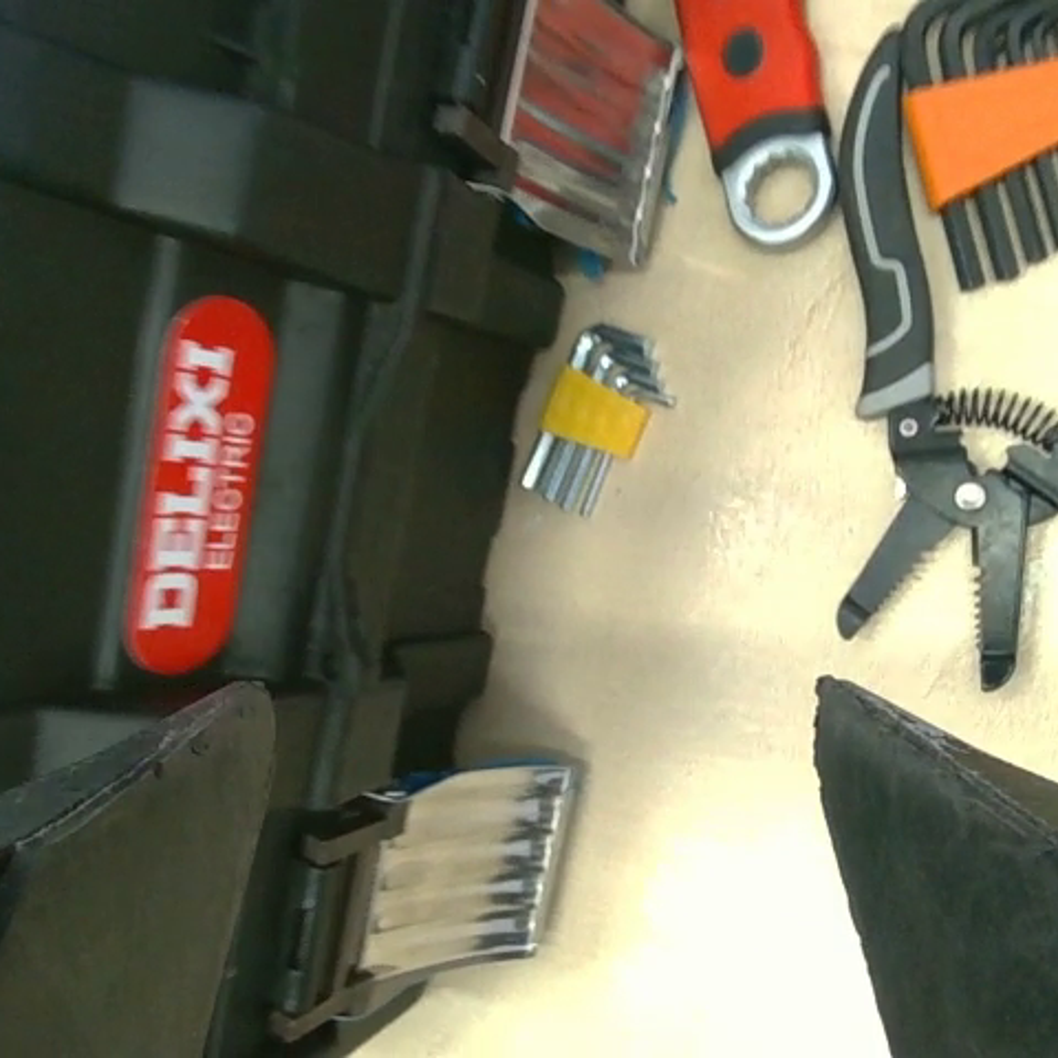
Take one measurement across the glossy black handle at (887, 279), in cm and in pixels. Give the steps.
Physical size ≈ 9.5 cm
Endpoints: (869, 58), (898, 405)
Size in pixels = √((898 - 869)² + (405 - 58)²) = 348 px
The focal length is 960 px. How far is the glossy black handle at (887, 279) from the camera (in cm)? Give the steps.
Distance from the camera = focal length · physical size / size in pixels = 960 · 9.5 / 348 = 26.2 cm
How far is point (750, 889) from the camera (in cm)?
28.3
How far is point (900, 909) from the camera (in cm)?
11.0
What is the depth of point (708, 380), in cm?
29.0
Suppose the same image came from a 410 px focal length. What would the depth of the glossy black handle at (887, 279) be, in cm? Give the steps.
Distance from the camera = focal length · physical size / size in pixels = 410 · 9.5 / 348 = 11.2 cm
